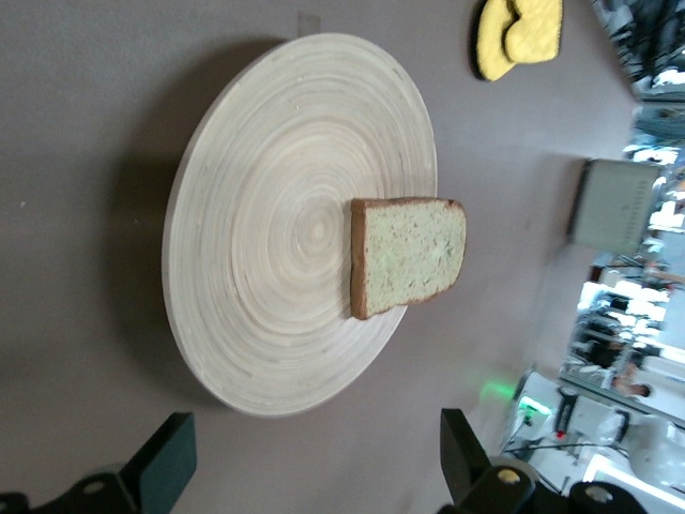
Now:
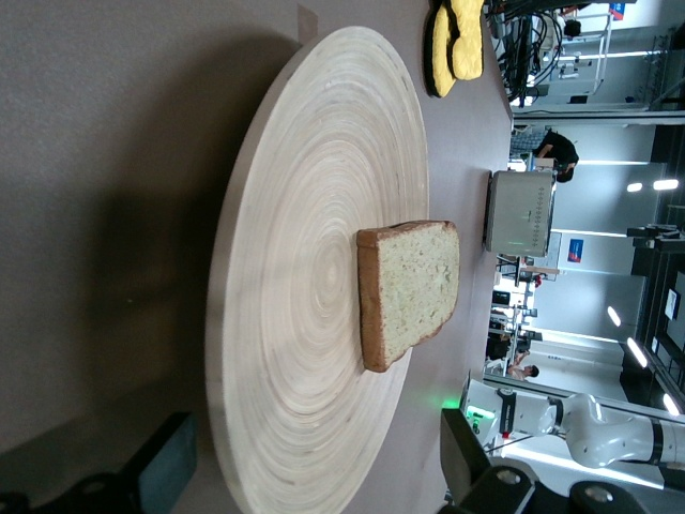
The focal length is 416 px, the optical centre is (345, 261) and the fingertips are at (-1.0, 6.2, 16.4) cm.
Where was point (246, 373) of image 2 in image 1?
[210, 283]
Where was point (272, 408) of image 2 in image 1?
[238, 316]
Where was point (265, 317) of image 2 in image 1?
[238, 251]
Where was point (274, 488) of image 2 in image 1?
[226, 368]
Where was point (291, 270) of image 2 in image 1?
[269, 220]
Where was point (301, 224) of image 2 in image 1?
[282, 186]
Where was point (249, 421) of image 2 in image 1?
[208, 315]
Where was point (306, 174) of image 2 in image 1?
[286, 147]
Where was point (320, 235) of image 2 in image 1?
[305, 197]
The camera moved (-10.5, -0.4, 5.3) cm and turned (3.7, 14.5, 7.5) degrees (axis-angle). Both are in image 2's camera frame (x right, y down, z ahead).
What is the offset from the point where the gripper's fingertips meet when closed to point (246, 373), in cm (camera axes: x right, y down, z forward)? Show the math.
Same point in image 1: (210, 283)
Lens distortion: small
With the camera's turn undone = (210, 283) rotated by (-3.7, -14.5, -7.5) degrees = (86, 342)
Parallax in x = 86 - 246 = -160 px
Pixels from centre = 86 - 345 = -259 px
Depth = (focal length * move right - pixels from centre * move ahead) / parallax = (416 * (-10.5) - (-259) * 5.3) / (-160) = (-4368 - (-1372.7)) / (-160) = -2995.3 / (-160) = 18.7 cm
Right of the camera = (x - centre x) * depth / focal length = (246 - 345) * 18.7 / 416 = -4.5 cm
Down from the camera = (y - centre y) * depth / focal length = (373 - 261) * 18.7 / 416 = 5.0 cm
From the fingertips = (right, down, depth) - fingertips = (-4.5, 5.0, 18.7) - (-1.0, 6.2, 16.4) = (-3.5, -1.2, 2.3) cm
Would closing now pinch that exact spot? no
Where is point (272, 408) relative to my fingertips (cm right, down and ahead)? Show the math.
Same point in image 1: (238, 316)
Lens distortion: small
With the camera's turn undone = (238, 316) rotated by (-3.7, -14.5, -7.5) degrees = (125, 374)
Parallax in x = 125 - 272 = -147 px
Pixels from centre = 125 - 345 = -220 px
Depth = (focal length * move right - pixels from centre * move ahead) / parallax = (416 * (-10.5) - (-220) * 5.3) / (-147) = (-4368 - (-1166)) / (-147) = -3202 / (-147) = 21.8 cm
Right of the camera = (x - centre x) * depth / focal length = (272 - 345) * 21.8 / 416 = -3.8 cm
Down from the camera = (y - centre y) * depth / focal length = (408 - 261) * 21.8 / 416 = 7.7 cm
From the fingertips = (right, down, depth) - fingertips = (-3.8, 7.7, 21.8) - (-1.0, 6.2, 16.4) = (-2.8, 1.5, 5.4) cm
Would closing now pinch that exact spot? no
